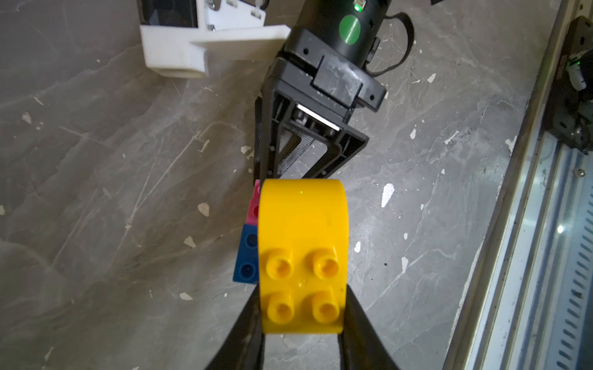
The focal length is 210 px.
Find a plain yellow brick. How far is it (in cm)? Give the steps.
Location: (303, 224)
Endpoints: (258, 256), (347, 256)
Size in pixels = 347 - 258 = 89 px
Real size ~ 3.2 cm
Depth = focal length * real size / size in pixels = 210 * 3.2 / 89 = 7.6 cm
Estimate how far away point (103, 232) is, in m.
0.179
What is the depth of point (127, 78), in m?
0.201
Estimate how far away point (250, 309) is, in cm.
7.3
